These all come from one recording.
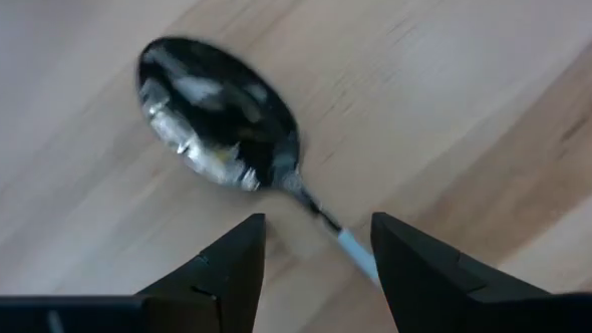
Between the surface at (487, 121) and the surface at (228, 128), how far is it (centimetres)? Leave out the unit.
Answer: 8.6
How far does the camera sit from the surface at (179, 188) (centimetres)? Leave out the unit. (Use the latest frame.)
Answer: 11.1
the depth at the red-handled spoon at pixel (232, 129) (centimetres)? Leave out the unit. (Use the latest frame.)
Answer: 9.6
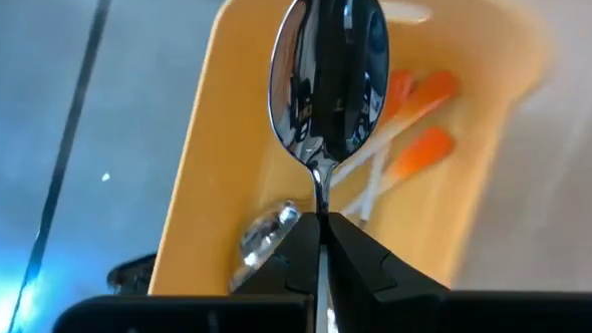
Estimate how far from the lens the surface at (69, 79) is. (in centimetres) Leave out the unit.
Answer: 31.8
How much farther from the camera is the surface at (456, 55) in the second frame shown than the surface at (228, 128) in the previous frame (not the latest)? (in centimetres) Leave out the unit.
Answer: 7.2
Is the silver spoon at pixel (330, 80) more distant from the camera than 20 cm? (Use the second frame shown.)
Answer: No.
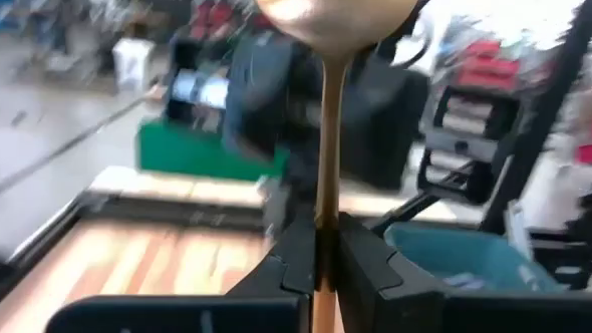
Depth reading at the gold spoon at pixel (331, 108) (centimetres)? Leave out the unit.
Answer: 9.0
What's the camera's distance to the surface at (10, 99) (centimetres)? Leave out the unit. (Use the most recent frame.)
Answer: 381.2
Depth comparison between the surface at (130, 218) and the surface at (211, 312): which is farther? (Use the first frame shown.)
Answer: surface at (130, 218)
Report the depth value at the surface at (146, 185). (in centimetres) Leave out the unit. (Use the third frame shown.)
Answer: 63.4
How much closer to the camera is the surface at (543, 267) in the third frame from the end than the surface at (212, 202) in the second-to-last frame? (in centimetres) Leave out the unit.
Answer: 7.4
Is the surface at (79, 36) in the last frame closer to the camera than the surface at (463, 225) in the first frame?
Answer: No.
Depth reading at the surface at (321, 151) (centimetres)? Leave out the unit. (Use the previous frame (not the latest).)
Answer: 10.3
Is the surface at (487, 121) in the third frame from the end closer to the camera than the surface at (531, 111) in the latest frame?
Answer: Yes.
